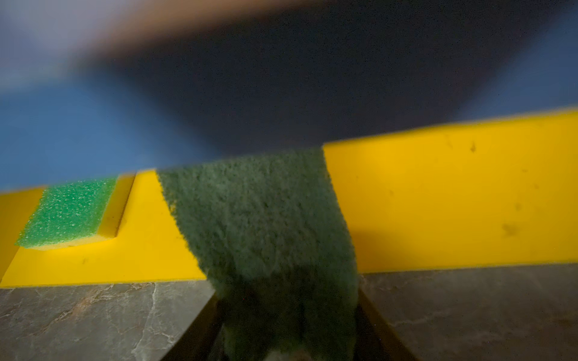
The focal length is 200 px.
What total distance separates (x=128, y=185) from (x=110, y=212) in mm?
27

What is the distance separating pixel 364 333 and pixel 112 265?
0.178 m

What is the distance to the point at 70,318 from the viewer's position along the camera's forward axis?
15.3 centimetres

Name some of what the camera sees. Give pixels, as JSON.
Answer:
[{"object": "dark green wavy-edged sponge", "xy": [266, 224]}]

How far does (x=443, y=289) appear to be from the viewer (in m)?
0.117

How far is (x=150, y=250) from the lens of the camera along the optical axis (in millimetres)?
152

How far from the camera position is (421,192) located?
5.16 inches

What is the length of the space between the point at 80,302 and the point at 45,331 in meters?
0.028

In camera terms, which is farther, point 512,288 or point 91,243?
point 91,243

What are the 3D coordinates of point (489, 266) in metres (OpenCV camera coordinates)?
(0.117, 0.048, 0.116)

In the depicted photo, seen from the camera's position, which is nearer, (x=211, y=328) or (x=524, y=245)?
(x=211, y=328)

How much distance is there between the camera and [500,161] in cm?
13.0

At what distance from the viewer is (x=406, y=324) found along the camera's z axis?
4.44 inches

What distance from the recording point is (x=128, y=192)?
178 millimetres

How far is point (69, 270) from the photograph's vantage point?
158 millimetres

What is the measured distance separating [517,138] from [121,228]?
0.296m

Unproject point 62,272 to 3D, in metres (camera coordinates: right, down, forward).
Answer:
(-0.174, 0.069, 0.158)
